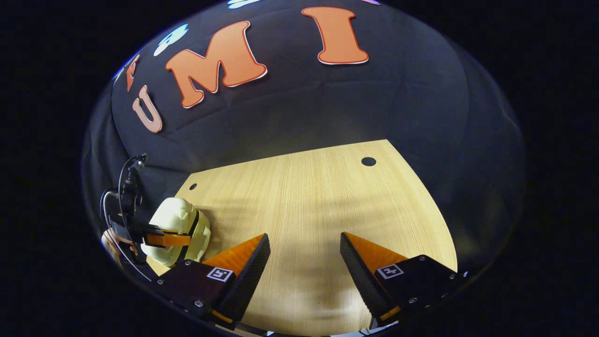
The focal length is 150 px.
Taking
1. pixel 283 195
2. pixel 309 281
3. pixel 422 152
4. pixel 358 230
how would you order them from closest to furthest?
pixel 309 281 < pixel 358 230 < pixel 283 195 < pixel 422 152

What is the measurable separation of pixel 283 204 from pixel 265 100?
39.1 centimetres

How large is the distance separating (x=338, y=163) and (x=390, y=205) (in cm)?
25.9

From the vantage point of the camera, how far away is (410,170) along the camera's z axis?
423 millimetres

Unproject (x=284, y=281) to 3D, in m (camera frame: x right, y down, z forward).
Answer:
(-0.035, 0.282, 0.255)

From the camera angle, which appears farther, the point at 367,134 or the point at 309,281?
the point at 367,134

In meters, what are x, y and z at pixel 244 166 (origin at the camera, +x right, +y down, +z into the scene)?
(-0.252, -0.032, 0.659)

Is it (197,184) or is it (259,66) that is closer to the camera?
(259,66)

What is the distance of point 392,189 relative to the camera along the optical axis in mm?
389

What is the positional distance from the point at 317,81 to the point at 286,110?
0.160 m

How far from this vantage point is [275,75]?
0.365 metres

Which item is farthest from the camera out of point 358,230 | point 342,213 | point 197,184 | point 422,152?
point 197,184

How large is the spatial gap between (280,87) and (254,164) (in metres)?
0.390

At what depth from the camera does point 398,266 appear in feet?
0.212

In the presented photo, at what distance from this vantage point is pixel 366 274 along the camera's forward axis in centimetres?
7.2

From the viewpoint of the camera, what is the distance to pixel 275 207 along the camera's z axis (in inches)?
17.39

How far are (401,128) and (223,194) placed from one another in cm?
81.1

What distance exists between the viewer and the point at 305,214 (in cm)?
40.1

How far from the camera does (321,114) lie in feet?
1.624

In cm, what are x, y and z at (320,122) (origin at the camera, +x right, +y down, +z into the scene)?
(7.9, -21.1, 52.4)

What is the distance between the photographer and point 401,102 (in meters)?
0.411

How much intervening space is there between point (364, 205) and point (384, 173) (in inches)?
6.37

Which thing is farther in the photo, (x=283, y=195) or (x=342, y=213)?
(x=283, y=195)
